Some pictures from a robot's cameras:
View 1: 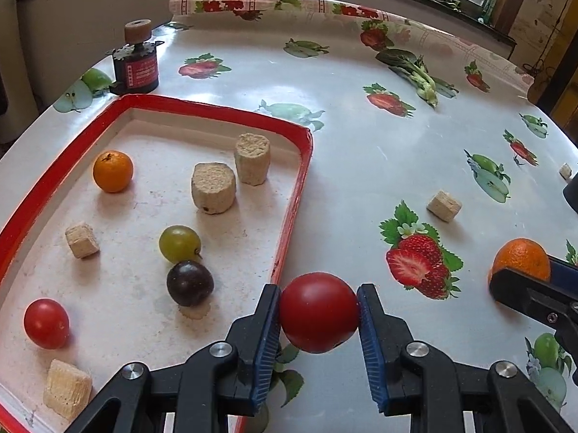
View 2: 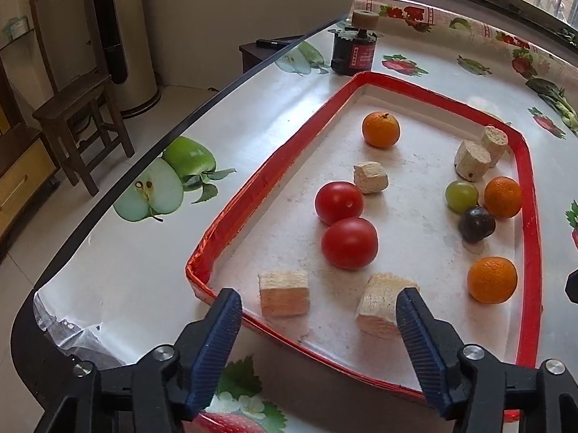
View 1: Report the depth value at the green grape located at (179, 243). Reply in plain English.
6.7 in or so.
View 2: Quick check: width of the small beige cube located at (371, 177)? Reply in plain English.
Probably around 1.0 in.
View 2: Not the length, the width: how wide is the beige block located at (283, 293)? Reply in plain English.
I'd say 1.1 in.
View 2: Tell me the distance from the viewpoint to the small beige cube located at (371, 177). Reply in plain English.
Depth: 8.4 in.
